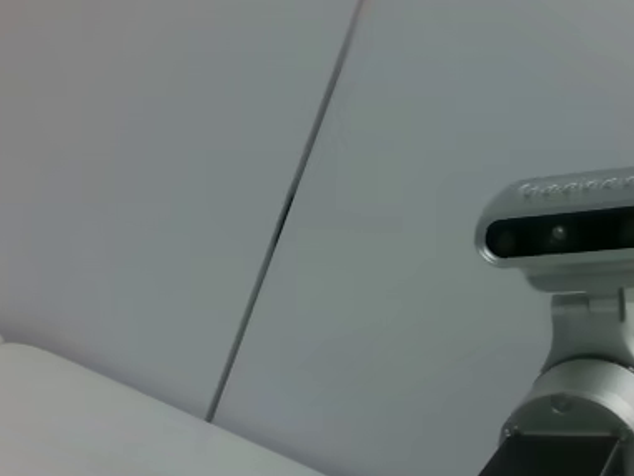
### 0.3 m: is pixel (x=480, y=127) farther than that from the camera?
yes

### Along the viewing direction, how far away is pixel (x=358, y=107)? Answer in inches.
32.4 in

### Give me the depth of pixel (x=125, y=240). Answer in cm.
87.5 cm

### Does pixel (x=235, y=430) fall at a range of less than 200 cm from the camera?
yes

